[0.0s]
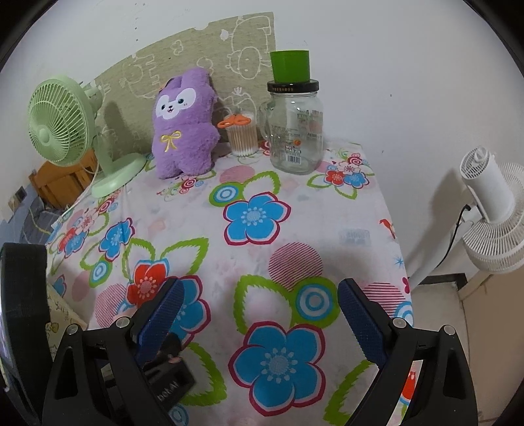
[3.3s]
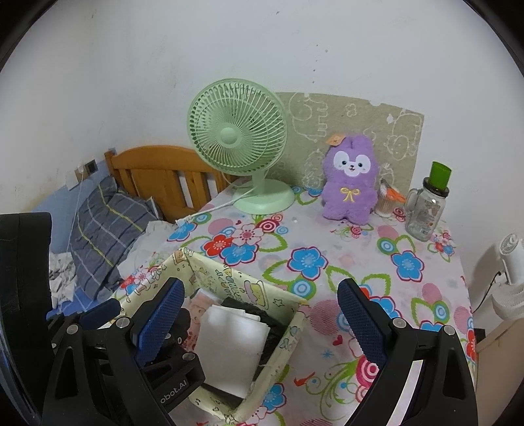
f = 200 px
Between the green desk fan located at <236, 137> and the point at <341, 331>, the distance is 37.7 cm.
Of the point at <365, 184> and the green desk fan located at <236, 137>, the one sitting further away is the point at <365, 184>.
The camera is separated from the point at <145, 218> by 85.0 cm.
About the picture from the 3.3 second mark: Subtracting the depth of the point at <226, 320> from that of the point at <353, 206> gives 24.2 cm.
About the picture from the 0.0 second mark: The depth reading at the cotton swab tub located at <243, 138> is 34.1 cm.
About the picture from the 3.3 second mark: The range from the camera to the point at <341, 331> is 25.3 cm.
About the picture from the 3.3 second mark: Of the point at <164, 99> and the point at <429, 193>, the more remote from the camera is the point at <164, 99>.
